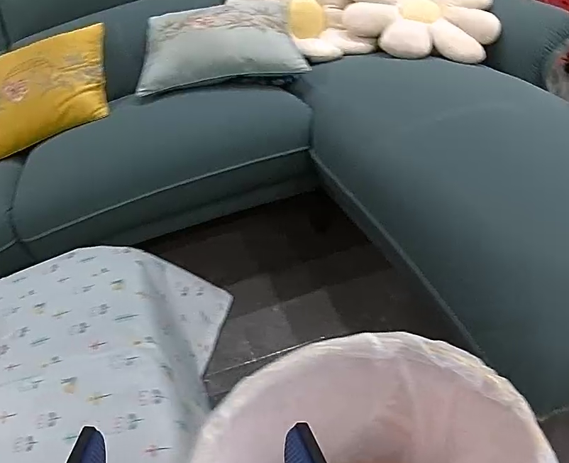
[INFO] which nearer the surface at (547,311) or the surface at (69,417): surface at (69,417)
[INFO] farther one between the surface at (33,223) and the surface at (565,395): surface at (33,223)
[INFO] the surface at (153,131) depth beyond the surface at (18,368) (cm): 57.5
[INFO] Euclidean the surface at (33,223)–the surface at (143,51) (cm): 69.0
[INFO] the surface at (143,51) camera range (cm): 124.1
